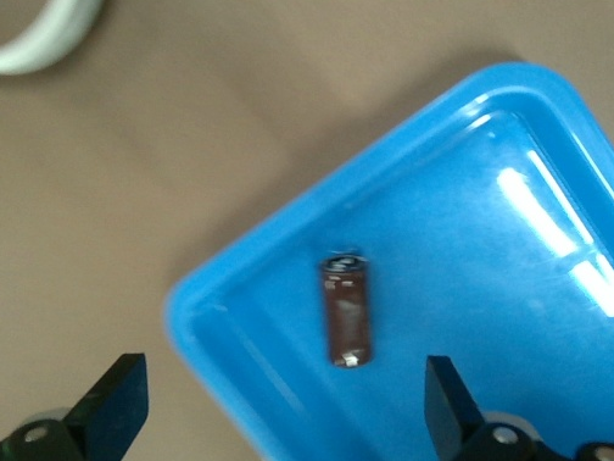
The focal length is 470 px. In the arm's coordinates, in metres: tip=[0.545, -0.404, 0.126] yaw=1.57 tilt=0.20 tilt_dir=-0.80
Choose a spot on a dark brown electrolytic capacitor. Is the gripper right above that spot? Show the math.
Dark brown electrolytic capacitor: at (342, 273)
Where the gripper would land: (325, 269)
Error right in the image ≈ 0.010 m
Error up in the image ≈ -0.001 m
Image right, in the arm's axes = (cos(yaw), sin(yaw)) = (cos(1.57), sin(1.57)) = (0.001, 1.000)
Image up, in the arm's axes = (-sin(yaw), cos(yaw)) = (-1.000, 0.001)
Move = error right × image right + error up × image up = 0.010 × (0.001, 1.000) + (-0.001) × (-1.000, 0.001) = (0.001, 0.010) m
Goal = tip + move = (0.545, -0.404) + (0.001, 0.010) = (0.546, -0.394) m
Distance to move = √(0.001² + 0.010²) = 0.010 m
Lined up (within 0.02 m)? 0.010 < 0.02, so yes
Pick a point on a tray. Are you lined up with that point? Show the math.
Tray: at (524, 261)
Where the gripper would land: (325, 269)
Error right in the image ≈ 0.113 m
Error up in the image ≈ 0.001 m
Image right, in the arm's axes = (cos(yaw), sin(yaw)) = (cos(1.57), sin(1.57)) = (0.001, 1.000)
Image up, in the arm's axes = (-sin(yaw), cos(yaw)) = (-1.000, 0.001)
Move = error right × image right + error up × image up = 0.113 × (0.001, 1.000) + 0.001 × (-1.000, 0.001) = (-0.001, 0.113) m
Goal = tip + move = (0.545, -0.404) + (-0.001, 0.113) = (0.544, -0.291) m
Distance to move = √((-0.001)² + 0.113²) = 0.113 m
Lined up (within 0.02 m)? 0.113 ≥ 0.02, so no
